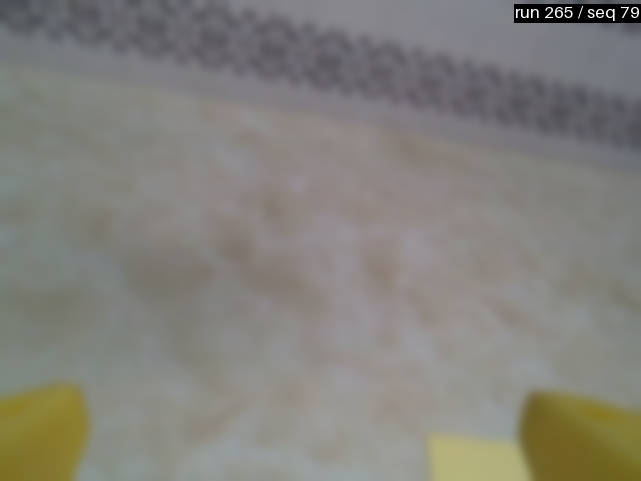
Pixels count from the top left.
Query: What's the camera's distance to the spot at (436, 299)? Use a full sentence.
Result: The z-distance from the camera to the spot at (436, 299) is 40.3 centimeters.
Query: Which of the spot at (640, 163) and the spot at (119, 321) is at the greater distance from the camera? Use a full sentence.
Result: Looking at the spot at (640, 163) and the spot at (119, 321), the one further back is the spot at (640, 163).
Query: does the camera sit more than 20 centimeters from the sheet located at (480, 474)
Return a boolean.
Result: true
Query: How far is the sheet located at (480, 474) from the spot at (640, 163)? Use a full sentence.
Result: The vector from the sheet located at (480, 474) to the spot at (640, 163) has a length of 61.2 centimeters.
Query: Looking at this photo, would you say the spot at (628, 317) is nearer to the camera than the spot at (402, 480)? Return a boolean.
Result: false
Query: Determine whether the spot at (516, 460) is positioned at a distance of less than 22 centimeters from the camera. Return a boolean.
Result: false
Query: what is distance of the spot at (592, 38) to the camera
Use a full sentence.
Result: Along the camera's viewing axis, the spot at (592, 38) is 52.6 centimeters out.
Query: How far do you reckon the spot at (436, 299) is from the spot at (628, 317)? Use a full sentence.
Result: The segment joining the spot at (436, 299) and the spot at (628, 317) has a length of 22.6 centimeters.
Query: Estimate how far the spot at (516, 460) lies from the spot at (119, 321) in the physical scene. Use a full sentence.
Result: The distance separating the spot at (119, 321) and the spot at (516, 460) is roughly 31.2 centimeters.
